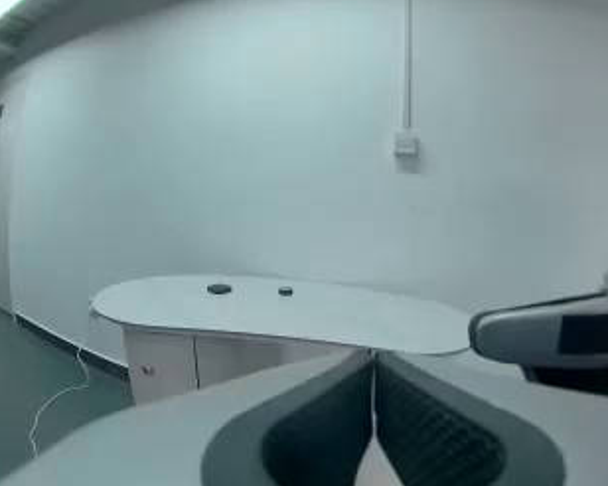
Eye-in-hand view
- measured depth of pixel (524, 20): 87.8 cm
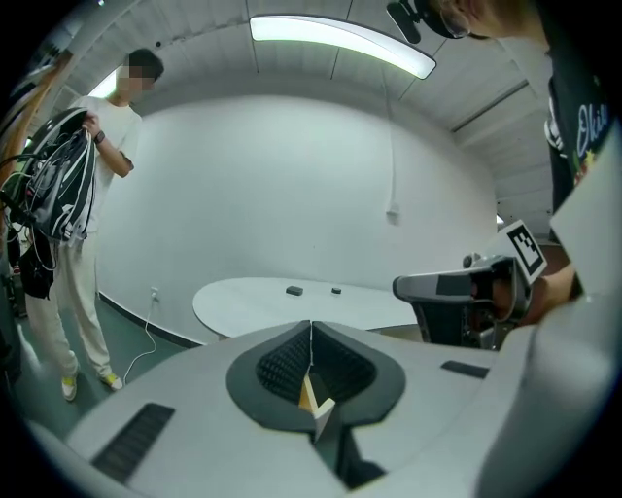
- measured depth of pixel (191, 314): 89.1 cm
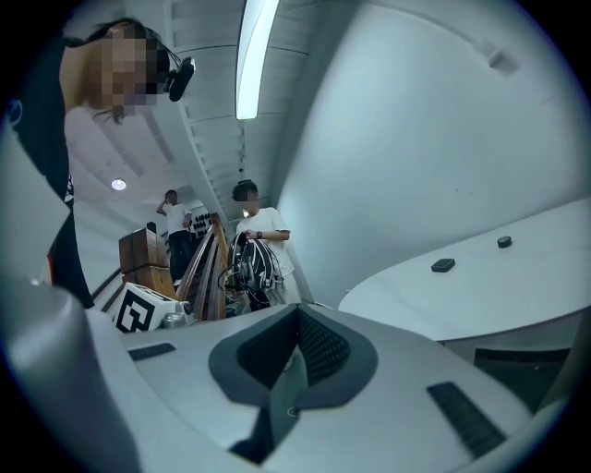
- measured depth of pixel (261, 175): 241.9 cm
